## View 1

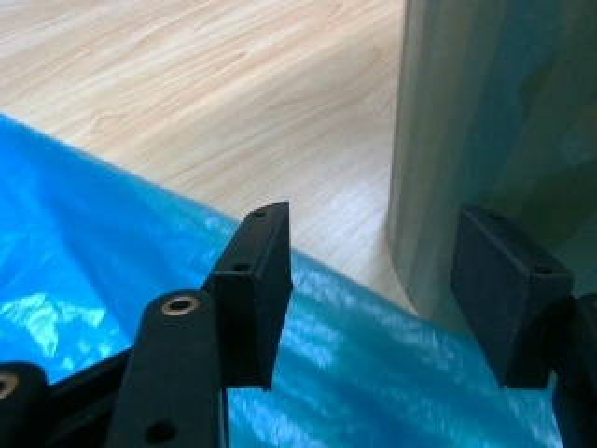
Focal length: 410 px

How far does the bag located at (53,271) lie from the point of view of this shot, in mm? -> Estimated at 192 mm.
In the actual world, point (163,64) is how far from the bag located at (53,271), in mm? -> About 158 mm.
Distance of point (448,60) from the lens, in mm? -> Roughly 97 mm from the viewpoint.
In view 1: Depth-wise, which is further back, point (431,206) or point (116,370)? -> Point (431,206) is further.
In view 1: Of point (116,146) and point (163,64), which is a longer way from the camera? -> Point (163,64) is farther.
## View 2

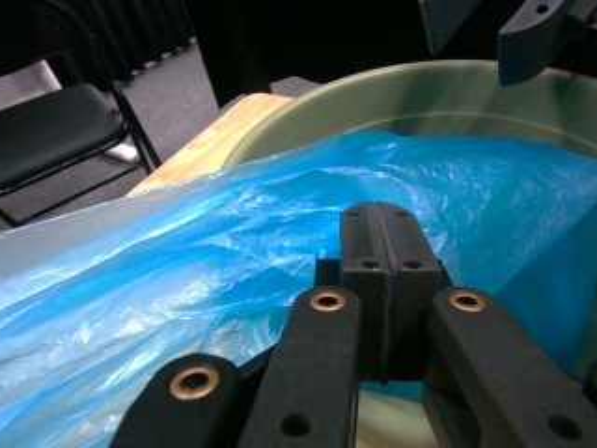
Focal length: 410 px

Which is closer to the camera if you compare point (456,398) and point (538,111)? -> Point (456,398) is nearer.
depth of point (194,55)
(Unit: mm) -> Around 2473 mm.
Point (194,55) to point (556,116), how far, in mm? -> About 2563 mm.
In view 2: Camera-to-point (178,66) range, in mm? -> Looks like 2390 mm.
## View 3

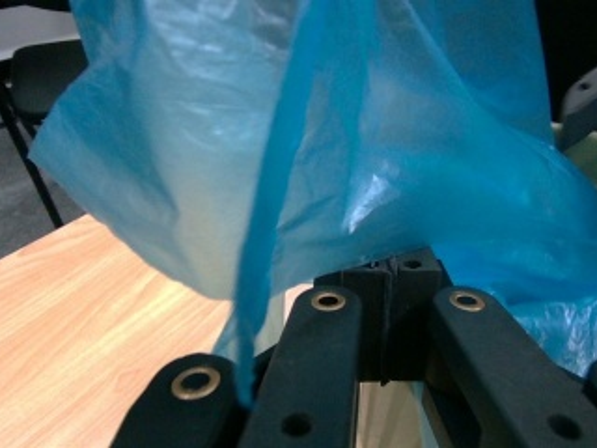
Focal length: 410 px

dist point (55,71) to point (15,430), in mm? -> About 1012 mm apart.
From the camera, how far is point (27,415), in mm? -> Roughly 308 mm from the viewpoint.
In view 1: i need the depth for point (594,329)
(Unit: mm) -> I'd estimate 59 mm.
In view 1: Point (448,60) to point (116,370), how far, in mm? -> I get 97 mm.
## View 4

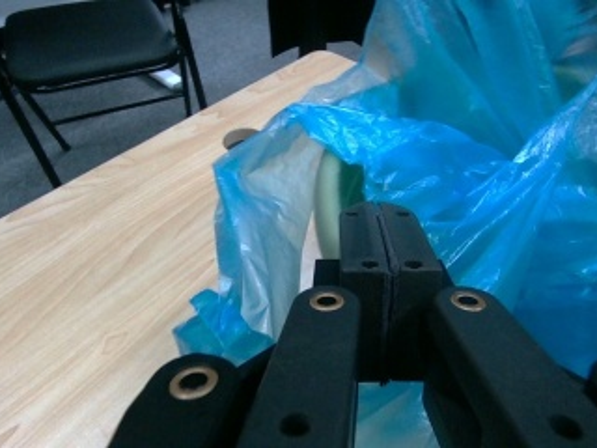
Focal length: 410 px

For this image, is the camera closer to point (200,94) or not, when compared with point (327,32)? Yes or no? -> yes
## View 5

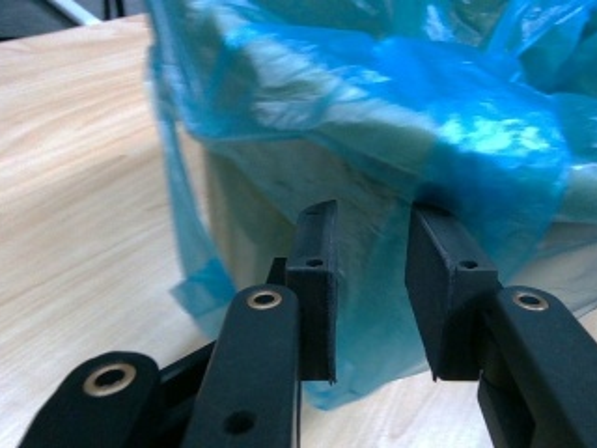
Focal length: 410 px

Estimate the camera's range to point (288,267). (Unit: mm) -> About 76 mm from the camera.
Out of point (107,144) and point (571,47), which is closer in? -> The nearer one is point (571,47).
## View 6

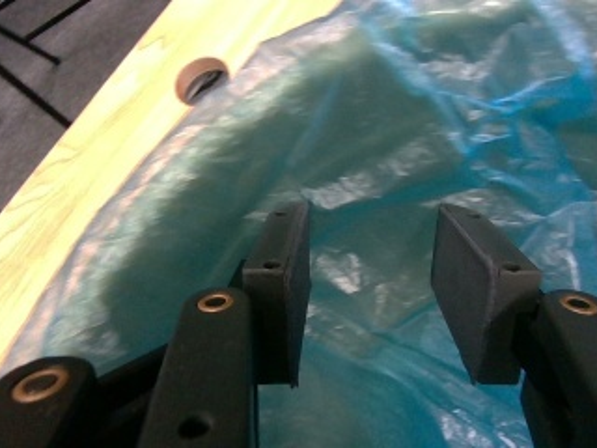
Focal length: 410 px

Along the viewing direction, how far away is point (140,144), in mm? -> I'd estimate 353 mm.
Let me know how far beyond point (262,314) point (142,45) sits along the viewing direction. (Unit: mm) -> 313 mm farther.
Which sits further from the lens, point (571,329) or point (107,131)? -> I'd go with point (107,131).
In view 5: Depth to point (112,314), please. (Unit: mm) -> Looks like 253 mm.
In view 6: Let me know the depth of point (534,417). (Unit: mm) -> I'd say 64 mm.
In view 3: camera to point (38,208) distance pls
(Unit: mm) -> Somewhere near 1349 mm.
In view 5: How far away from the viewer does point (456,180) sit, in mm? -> Approximately 91 mm.
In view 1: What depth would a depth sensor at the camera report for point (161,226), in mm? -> The depth is 204 mm.
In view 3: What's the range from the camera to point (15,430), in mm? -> Approximately 301 mm.
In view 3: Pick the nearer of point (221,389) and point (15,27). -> Point (221,389).
